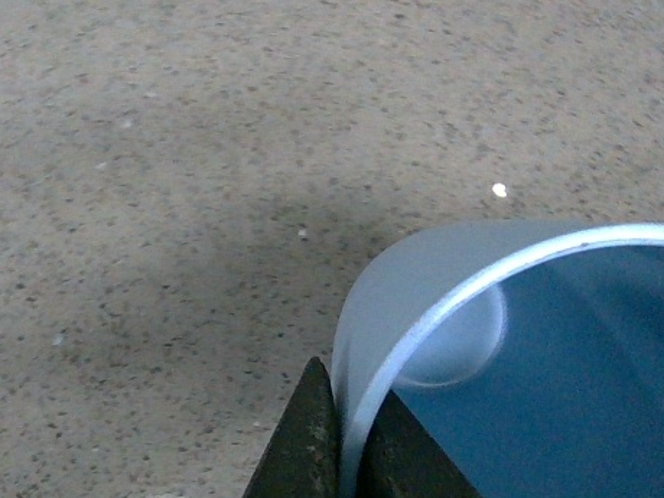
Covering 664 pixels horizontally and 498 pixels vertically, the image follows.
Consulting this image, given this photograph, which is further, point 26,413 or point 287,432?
point 26,413

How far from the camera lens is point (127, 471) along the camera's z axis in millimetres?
199

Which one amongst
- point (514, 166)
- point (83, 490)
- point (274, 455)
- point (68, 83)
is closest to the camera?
point (274, 455)

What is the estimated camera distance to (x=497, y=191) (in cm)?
24.6

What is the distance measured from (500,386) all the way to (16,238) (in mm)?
178

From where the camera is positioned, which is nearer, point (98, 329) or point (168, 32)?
point (98, 329)

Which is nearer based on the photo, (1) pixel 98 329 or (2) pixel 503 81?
(1) pixel 98 329

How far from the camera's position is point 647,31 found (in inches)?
10.92

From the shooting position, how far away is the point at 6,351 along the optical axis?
0.200 meters

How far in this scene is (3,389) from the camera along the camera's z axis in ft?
0.647

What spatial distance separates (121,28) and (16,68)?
0.045 m

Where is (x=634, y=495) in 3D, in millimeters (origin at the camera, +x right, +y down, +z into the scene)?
(63, 52, 123)

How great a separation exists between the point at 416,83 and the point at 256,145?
73mm

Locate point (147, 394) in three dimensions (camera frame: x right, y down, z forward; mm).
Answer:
(-68, 54, 206)

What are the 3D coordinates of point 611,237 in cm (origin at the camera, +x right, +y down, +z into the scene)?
(3.5, -0.1, 7.6)

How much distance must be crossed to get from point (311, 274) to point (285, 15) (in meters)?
0.112

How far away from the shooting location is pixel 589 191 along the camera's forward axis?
0.832 ft

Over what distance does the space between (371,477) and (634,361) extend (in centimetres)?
8.3

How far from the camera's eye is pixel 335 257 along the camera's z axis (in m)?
0.229

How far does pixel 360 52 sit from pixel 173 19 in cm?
7.9

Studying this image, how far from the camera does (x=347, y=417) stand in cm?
8.1

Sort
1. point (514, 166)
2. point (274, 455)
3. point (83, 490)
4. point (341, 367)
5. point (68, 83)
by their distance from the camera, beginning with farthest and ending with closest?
point (514, 166)
point (68, 83)
point (83, 490)
point (341, 367)
point (274, 455)

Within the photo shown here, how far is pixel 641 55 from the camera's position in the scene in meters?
0.274
